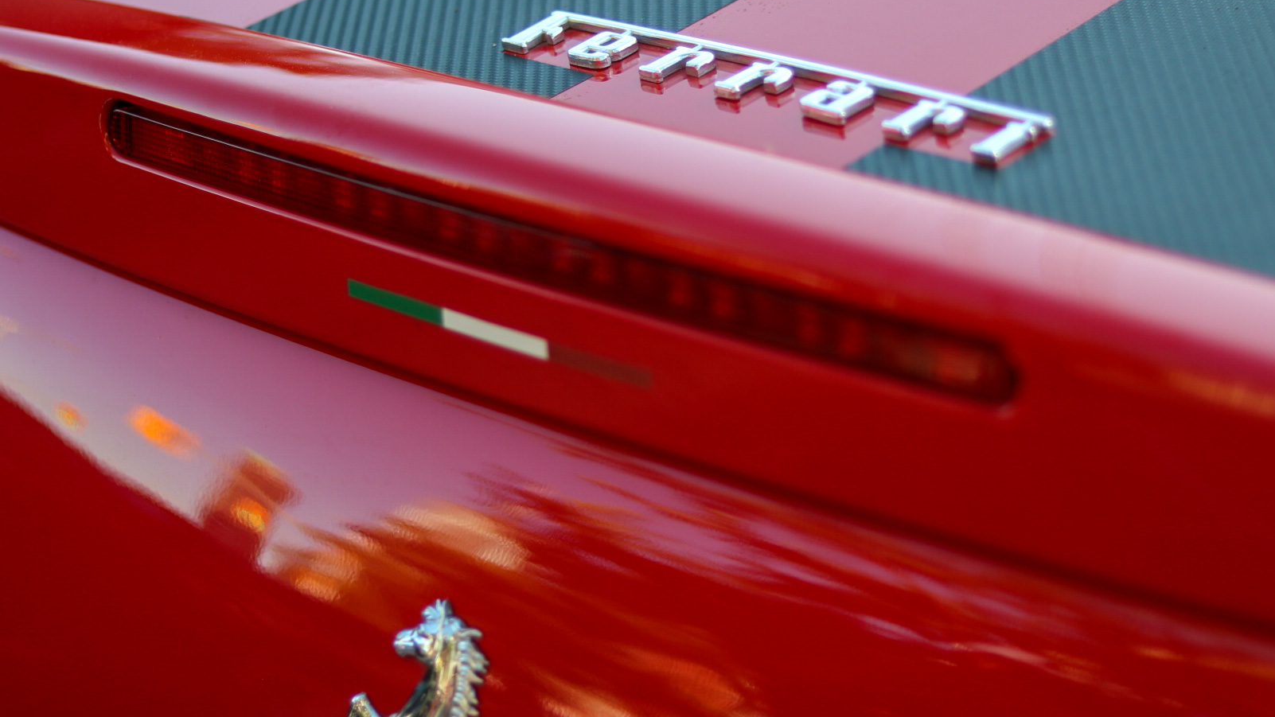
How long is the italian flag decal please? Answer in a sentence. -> End to end, the italian flag decal spans about 9.8 cm.
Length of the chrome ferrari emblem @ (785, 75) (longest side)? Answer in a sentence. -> At its longest, the chrome ferrari emblem @ (785, 75) measures roughly 17.6 cm.
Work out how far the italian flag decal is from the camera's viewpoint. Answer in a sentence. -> The z-distance from the camera to the italian flag decal is 66.7 cm.
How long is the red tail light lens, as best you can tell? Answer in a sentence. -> Based on the photo, the length of the red tail light lens is estimated at 28.2 cm.
